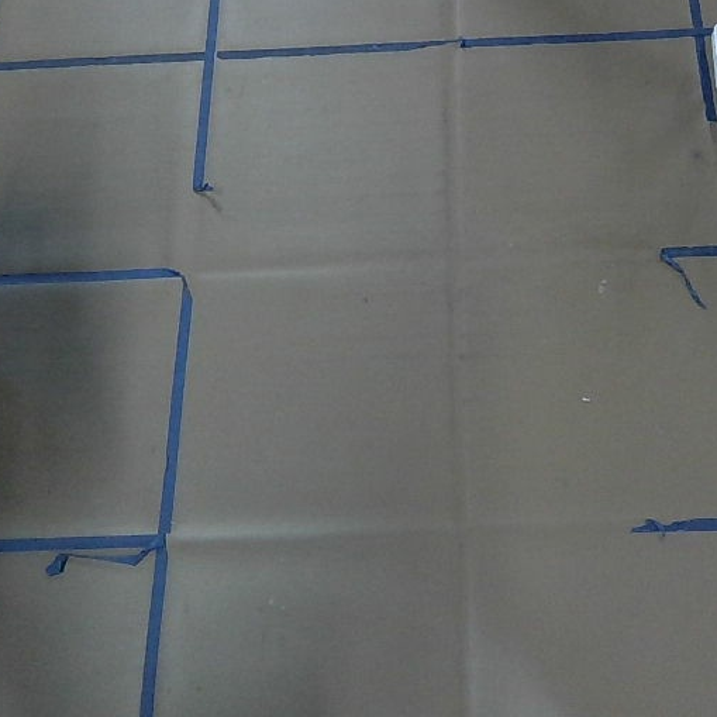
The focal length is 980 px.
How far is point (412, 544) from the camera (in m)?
0.784
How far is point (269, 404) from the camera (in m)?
0.840
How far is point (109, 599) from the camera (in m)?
0.778
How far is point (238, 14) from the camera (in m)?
1.010
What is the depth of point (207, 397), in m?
0.843
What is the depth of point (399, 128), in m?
0.945
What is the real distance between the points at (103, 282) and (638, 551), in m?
0.525
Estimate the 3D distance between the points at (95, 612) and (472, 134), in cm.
52.9
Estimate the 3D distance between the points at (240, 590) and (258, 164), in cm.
39.3
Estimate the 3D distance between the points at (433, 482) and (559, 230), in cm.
25.6
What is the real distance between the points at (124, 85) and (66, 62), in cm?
6.7
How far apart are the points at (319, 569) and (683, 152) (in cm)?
49.4
